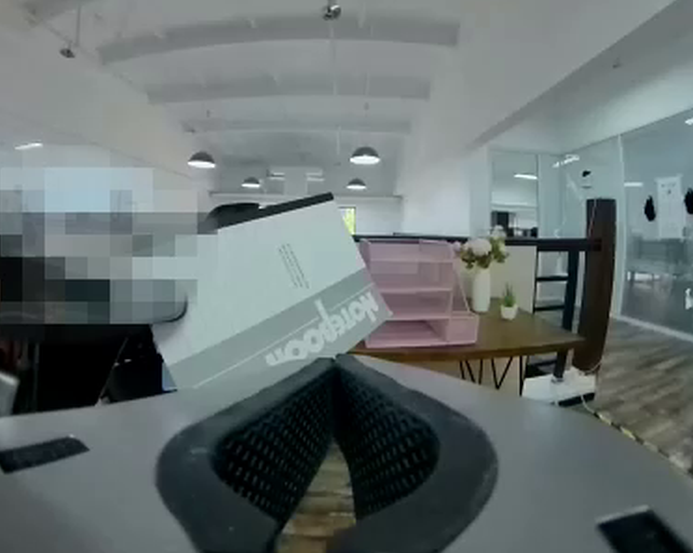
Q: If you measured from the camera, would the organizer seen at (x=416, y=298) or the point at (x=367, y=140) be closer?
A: The organizer seen at (x=416, y=298) is nearer the lens.
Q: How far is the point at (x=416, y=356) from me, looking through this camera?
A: Roughly 0.74 m.
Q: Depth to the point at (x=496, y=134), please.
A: Close to 2.60 m.
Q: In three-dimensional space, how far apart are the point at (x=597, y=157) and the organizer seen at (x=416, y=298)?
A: I get 4.01 m.
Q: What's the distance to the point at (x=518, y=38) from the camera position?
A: The depth is 1.66 m.
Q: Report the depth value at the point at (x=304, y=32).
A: The camera is 2.71 m from the point at (x=304, y=32).
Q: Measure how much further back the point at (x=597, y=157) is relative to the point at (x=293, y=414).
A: Depth difference is 2.69 m.
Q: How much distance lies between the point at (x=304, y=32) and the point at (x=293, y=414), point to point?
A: 4.11 m or so.
